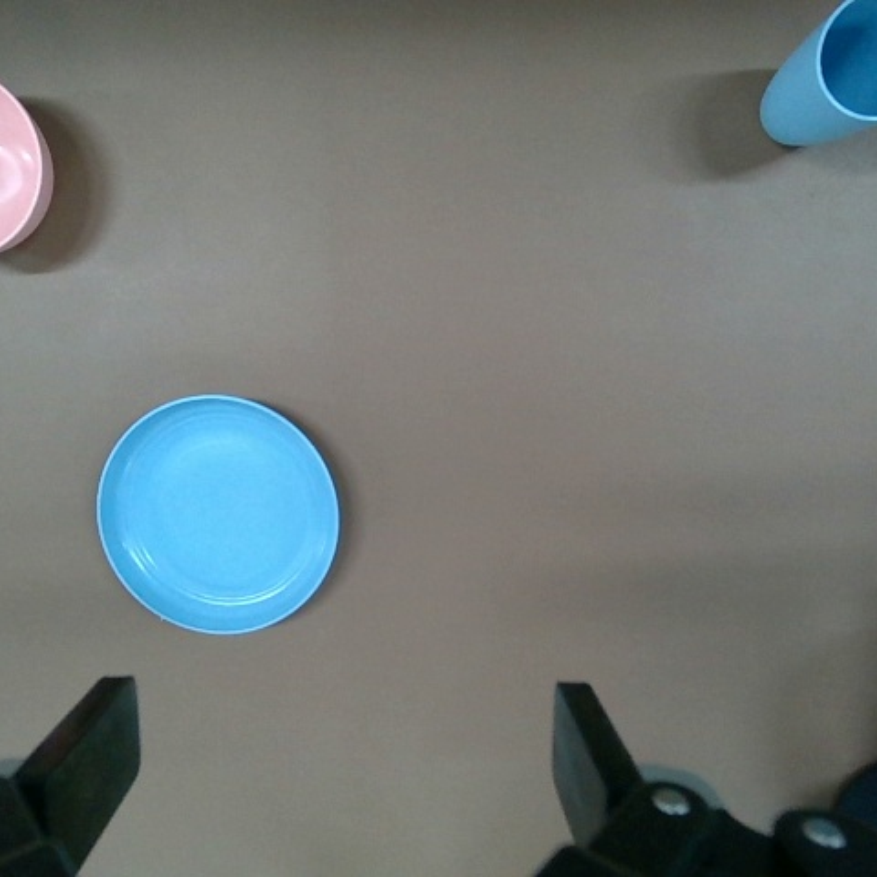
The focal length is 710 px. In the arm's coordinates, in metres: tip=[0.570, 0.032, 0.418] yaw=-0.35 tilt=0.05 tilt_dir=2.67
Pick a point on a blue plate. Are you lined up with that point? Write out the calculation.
Blue plate: at (216, 514)
Where the gripper would land: (409, 458)
Gap right in the picture ≈ -0.161 m
Gap up in the picture ≈ -0.046 m
Picture right, in the arm's axes = (cos(yaw), sin(yaw)) = (cos(-0.35), sin(-0.35)) = (0.939, -0.343)
Picture up, in the arm's axes = (-sin(yaw), cos(yaw)) = (0.343, 0.939)
Move = gap right × picture right + gap up × picture up = -0.161 × (0.939, -0.343) + (-0.046) × (0.343, 0.939) = (-0.167, 0.012) m
Target = tip + move = (0.570, 0.032) + (-0.167, 0.012) = (0.403, 0.044) m
Distance to move = √((-0.167)² + 0.012²) = 0.167 m
Lined up (within 0.02 m)? 0.167 ≥ 0.02, so no
